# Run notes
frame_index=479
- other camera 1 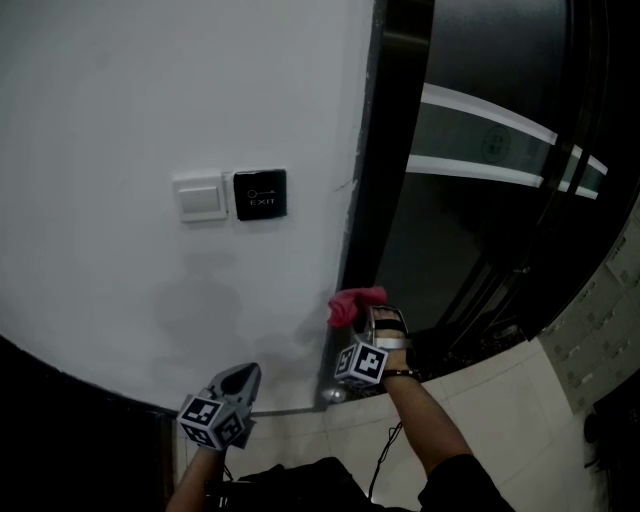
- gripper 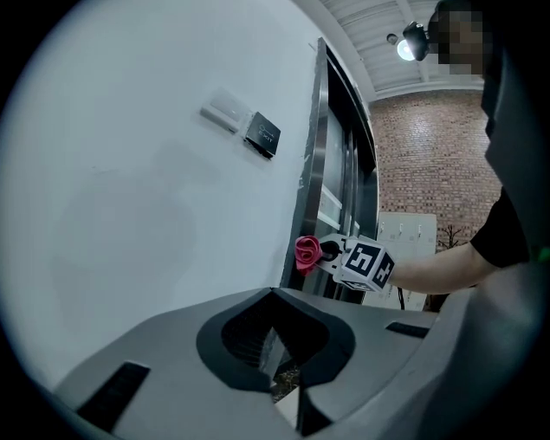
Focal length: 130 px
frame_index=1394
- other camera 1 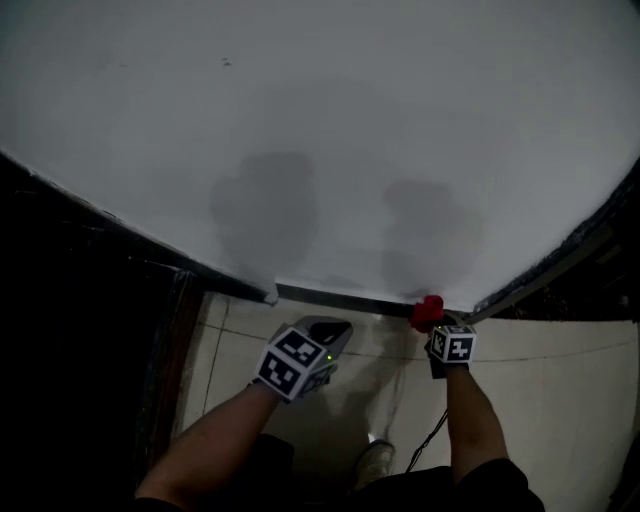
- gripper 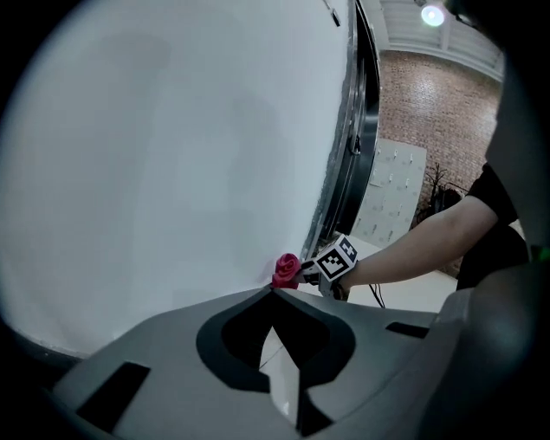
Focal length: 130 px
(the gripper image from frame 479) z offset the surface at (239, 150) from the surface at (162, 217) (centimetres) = 8.7
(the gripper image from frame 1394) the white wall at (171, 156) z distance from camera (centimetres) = 12.3
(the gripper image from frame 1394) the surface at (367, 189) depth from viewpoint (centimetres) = 175.0
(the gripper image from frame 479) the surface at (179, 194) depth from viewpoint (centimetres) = 17.9
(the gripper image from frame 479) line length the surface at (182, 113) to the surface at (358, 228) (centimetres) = 185.8
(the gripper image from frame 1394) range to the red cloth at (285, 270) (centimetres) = 34.8
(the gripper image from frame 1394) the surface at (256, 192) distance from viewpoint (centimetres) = 24.6
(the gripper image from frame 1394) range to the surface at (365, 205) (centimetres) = 178.0
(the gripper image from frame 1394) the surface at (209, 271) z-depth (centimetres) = 22.3
